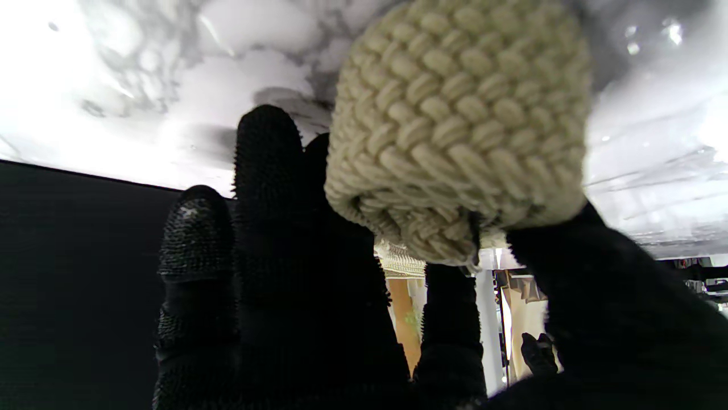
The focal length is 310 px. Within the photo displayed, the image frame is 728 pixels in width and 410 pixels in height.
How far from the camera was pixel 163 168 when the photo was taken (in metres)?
0.125

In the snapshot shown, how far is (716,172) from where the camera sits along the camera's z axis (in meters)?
0.143

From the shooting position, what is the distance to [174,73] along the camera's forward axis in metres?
0.071

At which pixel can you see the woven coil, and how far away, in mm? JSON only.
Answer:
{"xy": [455, 131], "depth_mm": 50}

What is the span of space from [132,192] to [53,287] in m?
0.045

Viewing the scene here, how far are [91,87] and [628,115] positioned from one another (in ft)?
0.481

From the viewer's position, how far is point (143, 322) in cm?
13.0

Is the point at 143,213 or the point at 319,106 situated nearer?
the point at 319,106

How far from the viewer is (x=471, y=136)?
0.050m

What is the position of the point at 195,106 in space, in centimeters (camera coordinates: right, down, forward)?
(-4.3, -2.8, 8.3)

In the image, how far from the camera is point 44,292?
0.369 ft

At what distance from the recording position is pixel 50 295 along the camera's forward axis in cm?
11.3

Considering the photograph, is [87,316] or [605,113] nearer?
[605,113]

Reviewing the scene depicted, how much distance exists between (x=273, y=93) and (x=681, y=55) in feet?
0.308

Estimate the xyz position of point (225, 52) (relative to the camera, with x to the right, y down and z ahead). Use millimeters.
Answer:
(-27, -33, 65)

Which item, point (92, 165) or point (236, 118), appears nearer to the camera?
point (236, 118)

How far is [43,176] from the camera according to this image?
0.118m
